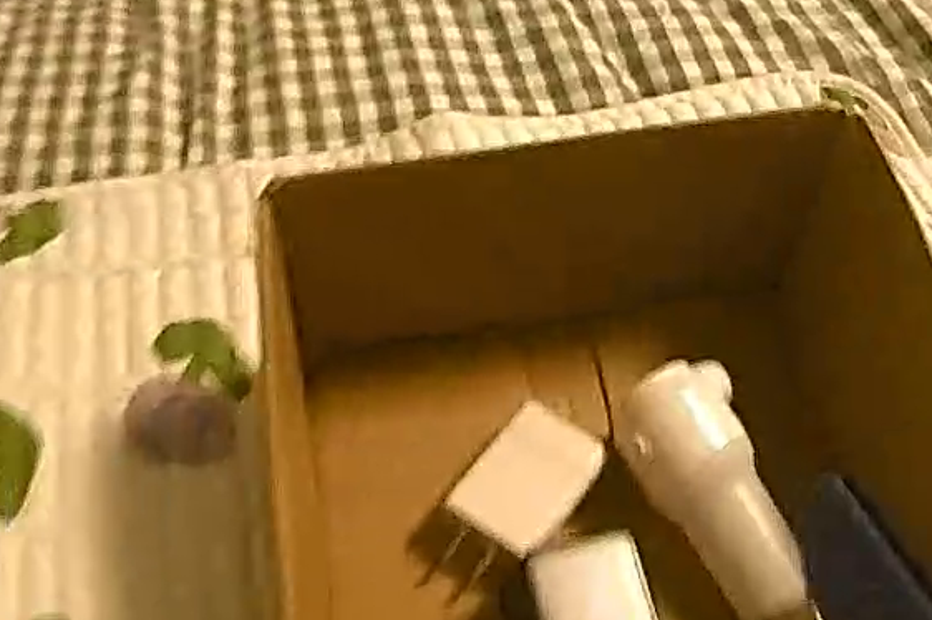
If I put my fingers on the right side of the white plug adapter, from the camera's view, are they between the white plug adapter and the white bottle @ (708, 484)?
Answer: yes
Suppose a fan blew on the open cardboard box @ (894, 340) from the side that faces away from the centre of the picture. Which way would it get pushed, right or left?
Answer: left
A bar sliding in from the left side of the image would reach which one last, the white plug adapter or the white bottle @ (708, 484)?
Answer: the white bottle
